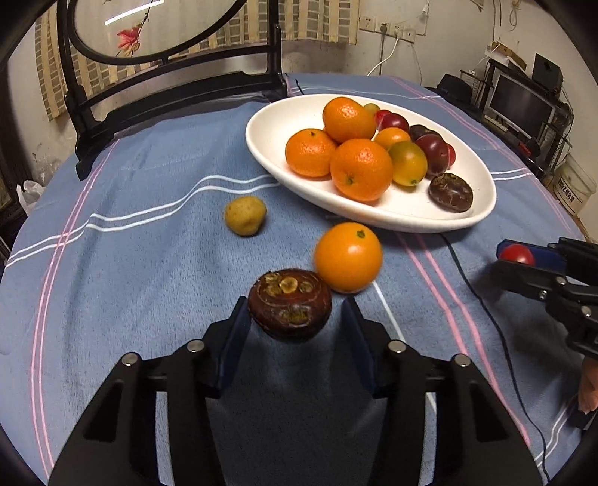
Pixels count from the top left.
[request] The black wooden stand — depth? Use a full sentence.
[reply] The photo places the black wooden stand at a depth of 0.265 metres.
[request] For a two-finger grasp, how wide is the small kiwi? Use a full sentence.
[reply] The estimated width of the small kiwi is 0.028 metres.
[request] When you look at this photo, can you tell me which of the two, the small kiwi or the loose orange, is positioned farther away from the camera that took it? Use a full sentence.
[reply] Of the small kiwi and the loose orange, the one sitting further away is the small kiwi.
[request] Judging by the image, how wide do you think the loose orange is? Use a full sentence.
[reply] A gripper closing on the loose orange needs an opening of about 0.035 metres.
